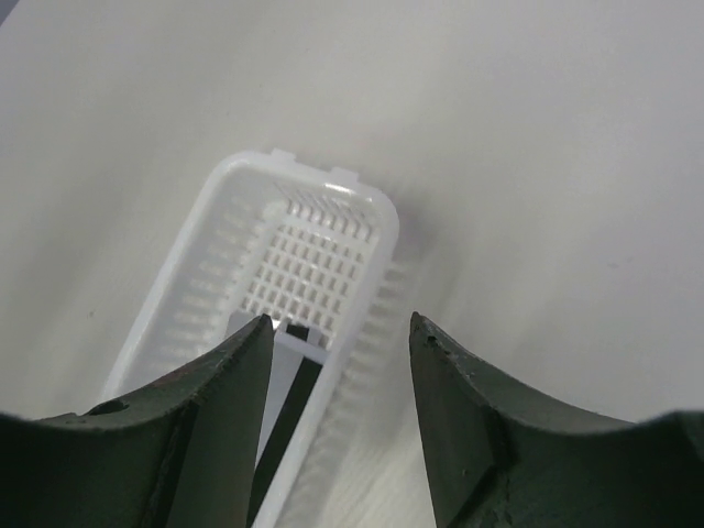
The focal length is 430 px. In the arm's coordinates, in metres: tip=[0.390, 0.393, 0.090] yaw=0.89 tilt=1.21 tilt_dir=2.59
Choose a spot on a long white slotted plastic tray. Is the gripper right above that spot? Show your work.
Long white slotted plastic tray: at (284, 239)
Going straight down, the gripper lands at: (385, 349)
Offset right in the picture ≈ -0.055 m
Offset up in the picture ≈ 0.061 m
Picture right, in the arm's axes = (cos(yaw), sin(yaw)) = (cos(0.89), sin(0.89)) = (0.629, 0.777)
Picture up, in the arm's axes = (-sin(yaw), cos(yaw)) = (-0.777, 0.629)
Move = offset right × picture right + offset up × picture up = -0.055 × (0.629, 0.777) + 0.061 × (-0.777, 0.629) = (-0.082, -0.004) m
Target = tip + move = (0.390, 0.393) + (-0.082, -0.004) = (0.308, 0.389) m
Distance to move = √((-0.082)² + (-0.004)²) = 0.082 m
Lined up (within 0.02 m)? 0.082 ≥ 0.02, so no
